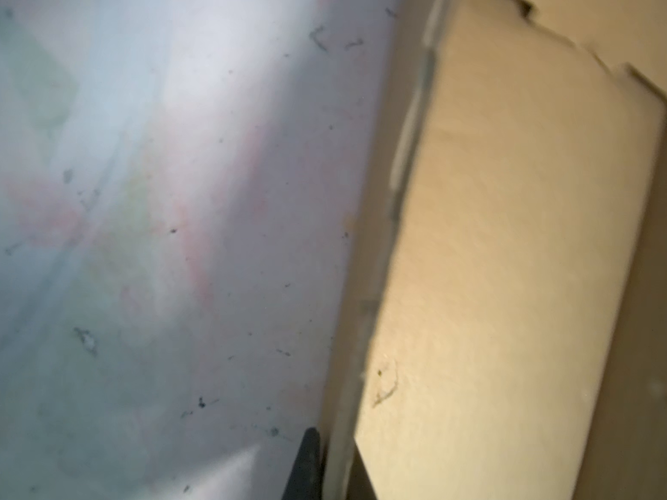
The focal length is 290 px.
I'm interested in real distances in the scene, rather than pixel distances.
need distance the spot at pixel 69,214 to the spot at pixel 38,333
Around 3.1cm.
I'd like to know how much farther the spot at pixel 384,30 is than the spot at pixel 38,333 from where the camera is.
Around 2.8cm.
What is the distance between the camera and the spot at pixel 69,214?
Around 7.5cm.
Guess how far the spot at pixel 127,224 is from the lens.
Around 7.9cm.
What distance is there between the spot at pixel 127,224 and the spot at pixel 384,30?
Around 9.8cm.
Guess how far the spot at pixel 247,444 is from the lens.
Around 9.2cm.
